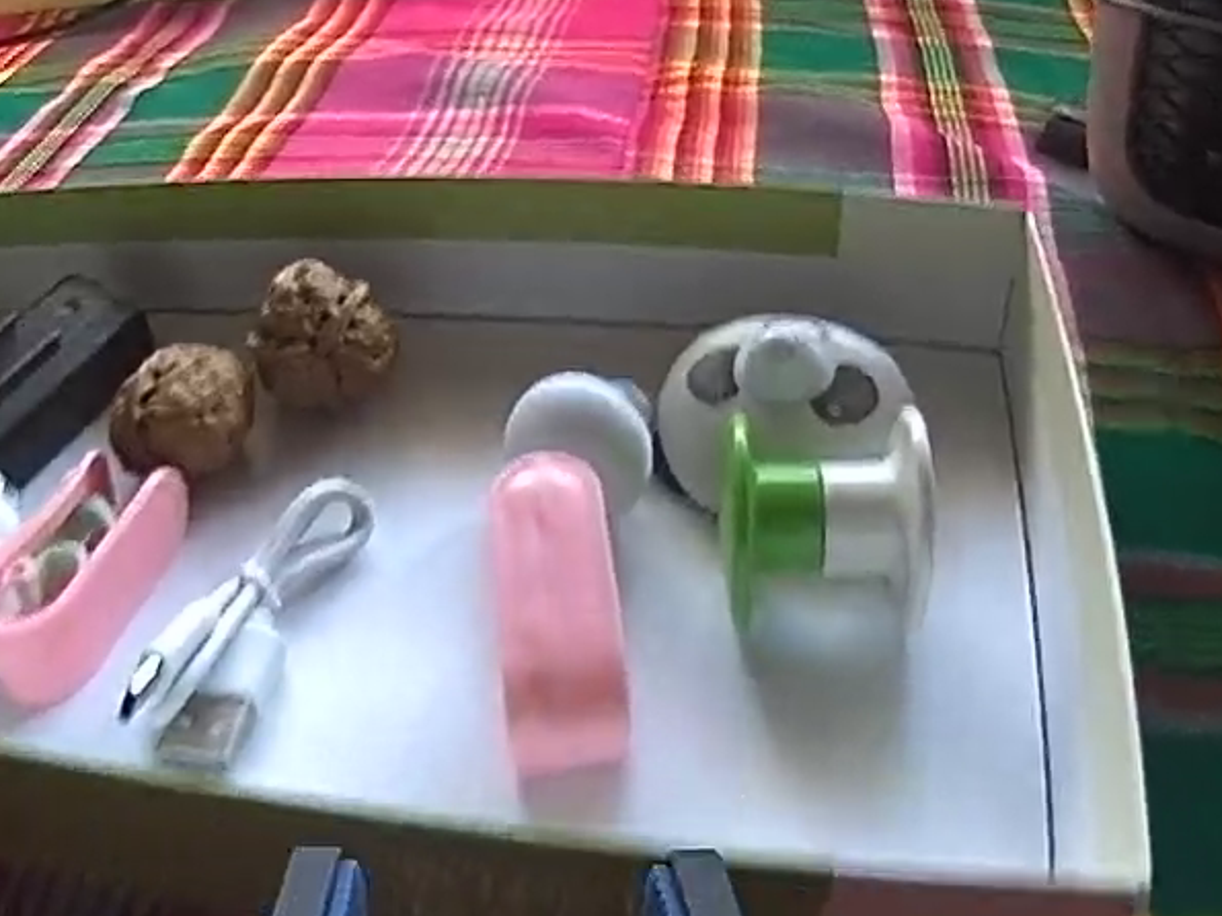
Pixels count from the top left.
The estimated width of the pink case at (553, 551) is 1.8 cm.
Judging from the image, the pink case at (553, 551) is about 4.9 cm long.
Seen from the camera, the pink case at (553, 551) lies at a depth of 18.2 cm.
